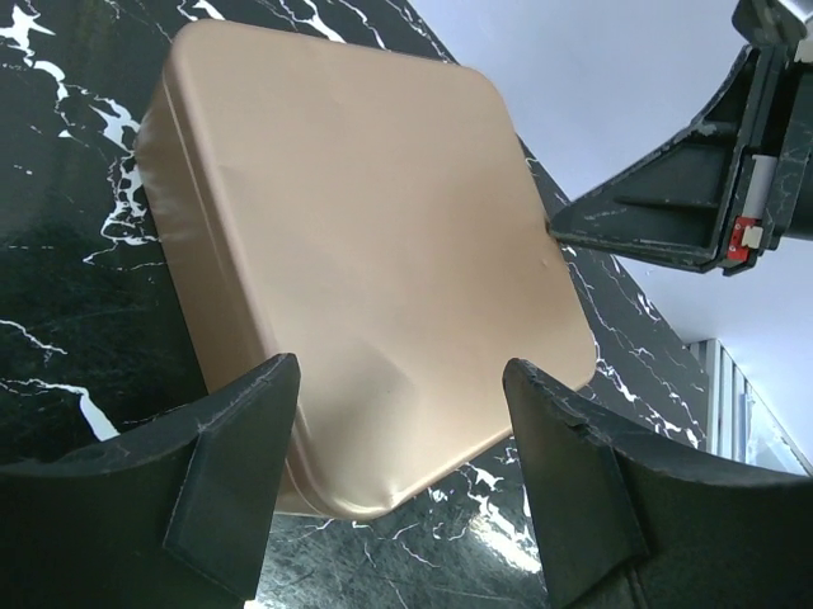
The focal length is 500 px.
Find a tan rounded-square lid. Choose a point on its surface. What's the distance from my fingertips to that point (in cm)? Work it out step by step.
Where the fingertips would meet: at (401, 373), depth ≈ 14.9 cm
Tan rounded-square lid: at (357, 231), depth ≈ 18.7 cm
Forward = object depth − fingertip depth = 18.7 − 14.9 = 3.8 cm
Right of the fingertips ≈ -1.7 cm
Down from the fingertips ≈ -4.9 cm
Distance = √(forward² + right² + down²) = √(3.8² + (-1.7)² + (-4.9)²) = 6.4 cm
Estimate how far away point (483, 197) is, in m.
0.242
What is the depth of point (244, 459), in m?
0.103
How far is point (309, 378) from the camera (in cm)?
15.8
